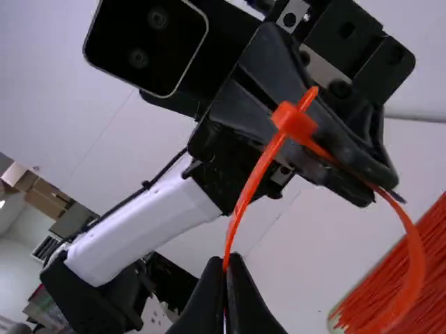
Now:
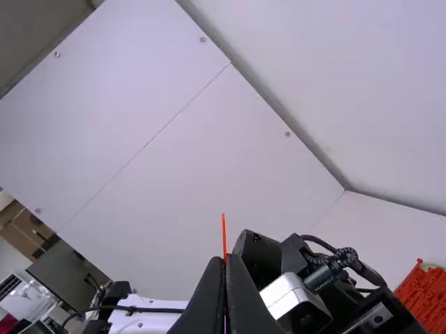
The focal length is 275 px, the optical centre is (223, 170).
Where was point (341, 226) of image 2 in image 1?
hidden
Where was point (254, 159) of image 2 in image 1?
hidden
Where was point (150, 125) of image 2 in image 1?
hidden
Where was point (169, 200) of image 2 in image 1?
[170, 144]
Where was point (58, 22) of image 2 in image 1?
out of view
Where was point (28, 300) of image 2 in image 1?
hidden
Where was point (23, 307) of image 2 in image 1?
hidden
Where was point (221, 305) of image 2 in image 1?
on the gripper
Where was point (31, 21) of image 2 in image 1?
out of view
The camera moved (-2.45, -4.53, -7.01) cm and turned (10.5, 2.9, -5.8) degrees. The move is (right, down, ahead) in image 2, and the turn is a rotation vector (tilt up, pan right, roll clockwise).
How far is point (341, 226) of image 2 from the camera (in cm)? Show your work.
Same point in image 1: hidden, so can't triangulate
Depth by eye ≈ 85.6 cm
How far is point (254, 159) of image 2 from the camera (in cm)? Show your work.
Same point in image 1: hidden, so can't triangulate
Depth by eye ≈ 91.8 cm
